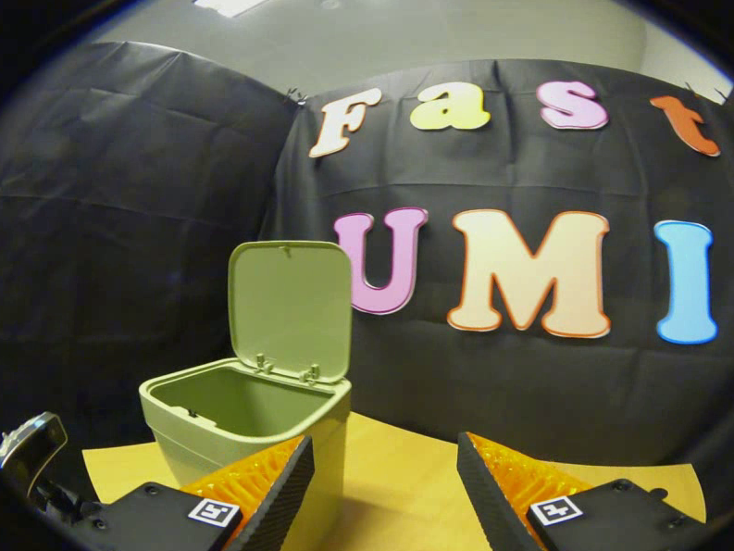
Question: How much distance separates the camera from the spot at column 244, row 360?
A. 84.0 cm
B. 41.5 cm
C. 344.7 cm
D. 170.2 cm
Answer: B. 41.5 cm

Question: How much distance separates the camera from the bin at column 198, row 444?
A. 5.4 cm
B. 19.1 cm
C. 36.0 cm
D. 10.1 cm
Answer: B. 19.1 cm

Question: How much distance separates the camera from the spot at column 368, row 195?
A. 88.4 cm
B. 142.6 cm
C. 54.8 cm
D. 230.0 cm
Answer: A. 88.4 cm

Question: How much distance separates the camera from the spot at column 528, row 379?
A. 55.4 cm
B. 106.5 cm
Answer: A. 55.4 cm

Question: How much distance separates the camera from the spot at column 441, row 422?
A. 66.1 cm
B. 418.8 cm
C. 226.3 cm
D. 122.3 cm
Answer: A. 66.1 cm

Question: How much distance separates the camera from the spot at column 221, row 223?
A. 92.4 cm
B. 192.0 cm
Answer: A. 92.4 cm

